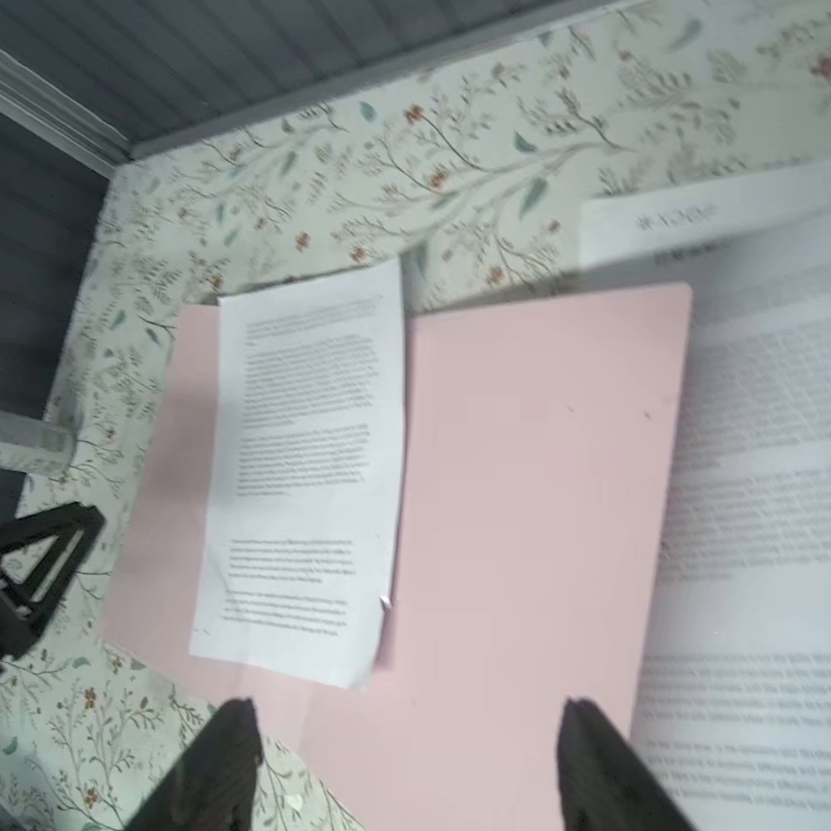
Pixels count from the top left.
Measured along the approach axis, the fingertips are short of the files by 13.5 in.
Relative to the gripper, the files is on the left.
